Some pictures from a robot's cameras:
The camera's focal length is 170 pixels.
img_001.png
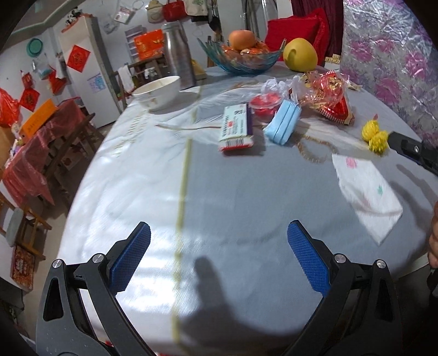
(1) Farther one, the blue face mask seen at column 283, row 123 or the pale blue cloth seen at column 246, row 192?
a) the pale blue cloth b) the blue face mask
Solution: b
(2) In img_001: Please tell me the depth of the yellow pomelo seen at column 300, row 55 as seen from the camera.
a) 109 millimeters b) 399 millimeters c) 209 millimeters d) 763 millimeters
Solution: b
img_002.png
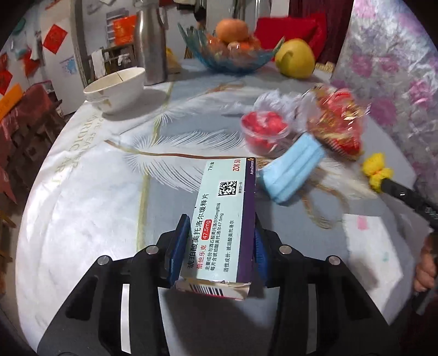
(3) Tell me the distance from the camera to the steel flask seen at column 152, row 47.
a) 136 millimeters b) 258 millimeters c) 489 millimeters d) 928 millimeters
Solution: b
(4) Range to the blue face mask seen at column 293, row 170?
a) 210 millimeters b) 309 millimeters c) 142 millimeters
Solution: c
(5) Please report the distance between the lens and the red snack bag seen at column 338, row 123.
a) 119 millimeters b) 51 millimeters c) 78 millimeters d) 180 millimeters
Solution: d
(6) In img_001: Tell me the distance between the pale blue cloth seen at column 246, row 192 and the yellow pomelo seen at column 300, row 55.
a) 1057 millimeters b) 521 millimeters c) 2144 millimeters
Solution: b
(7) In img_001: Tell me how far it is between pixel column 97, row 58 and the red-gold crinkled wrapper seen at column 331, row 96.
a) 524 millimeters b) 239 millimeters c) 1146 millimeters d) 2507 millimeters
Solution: d
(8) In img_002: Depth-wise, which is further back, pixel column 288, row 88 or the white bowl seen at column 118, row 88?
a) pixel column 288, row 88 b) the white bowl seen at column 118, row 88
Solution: a
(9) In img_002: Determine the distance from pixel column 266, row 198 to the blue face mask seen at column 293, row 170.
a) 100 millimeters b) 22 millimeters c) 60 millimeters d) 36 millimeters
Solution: d
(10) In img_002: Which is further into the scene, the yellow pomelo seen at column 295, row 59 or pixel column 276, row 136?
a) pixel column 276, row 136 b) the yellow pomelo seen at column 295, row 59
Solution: b
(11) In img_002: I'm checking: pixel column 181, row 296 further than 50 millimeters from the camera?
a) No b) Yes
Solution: b
